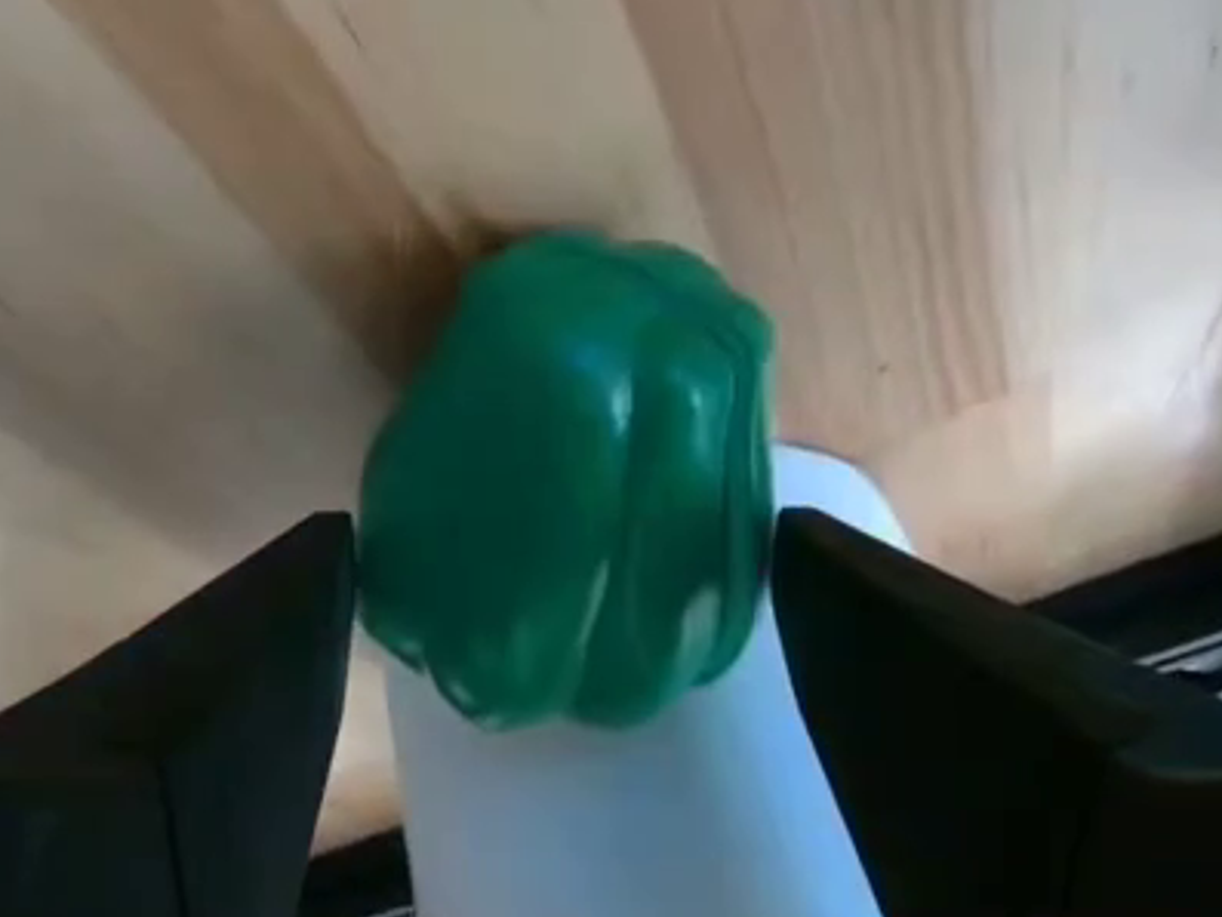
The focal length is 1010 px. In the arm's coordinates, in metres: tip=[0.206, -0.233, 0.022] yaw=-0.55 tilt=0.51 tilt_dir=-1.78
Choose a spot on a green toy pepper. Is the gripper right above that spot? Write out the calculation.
Green toy pepper: at (567, 515)
Where the gripper would land: (577, 552)
Error right in the image ≈ -0.002 m
Error up in the image ≈ 0.011 m
Image right, in the arm's axes = (cos(yaw), sin(yaw)) = (cos(-0.55), sin(-0.55)) = (0.853, -0.523)
Image up, in the arm's axes = (-sin(yaw), cos(yaw)) = (0.523, 0.853)
Move = error right * image right + error up * image up = -0.002 * (0.853, -0.523) + 0.011 * (0.523, 0.853) = (0.004, 0.010) m
Goal = tip + move = (0.206, -0.233) + (0.004, 0.010) = (0.210, -0.223) m
Length of the move = sqrt(0.004^2 + 0.010^2) = 0.011 m
Lined up (within 0.02 m)? 0.011 < 0.02, so yes
